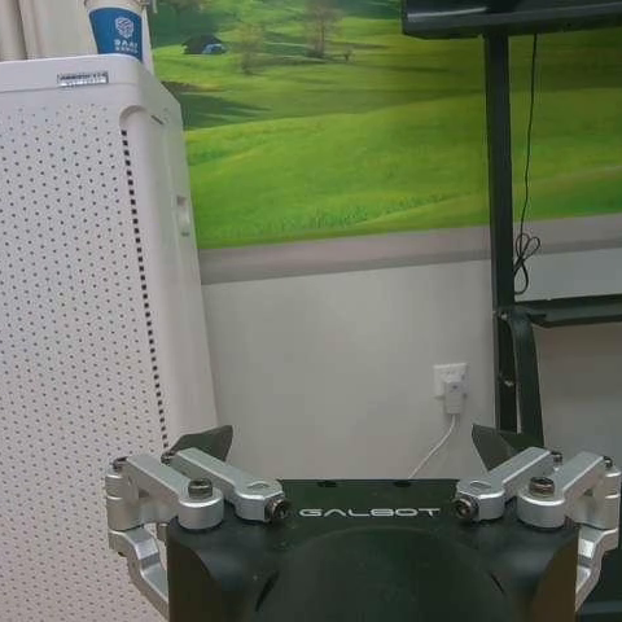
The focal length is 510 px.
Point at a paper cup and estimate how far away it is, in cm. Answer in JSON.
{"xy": [115, 22], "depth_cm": 77.8}
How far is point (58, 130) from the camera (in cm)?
71.4
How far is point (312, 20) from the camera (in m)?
1.154
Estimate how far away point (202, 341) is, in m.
1.001
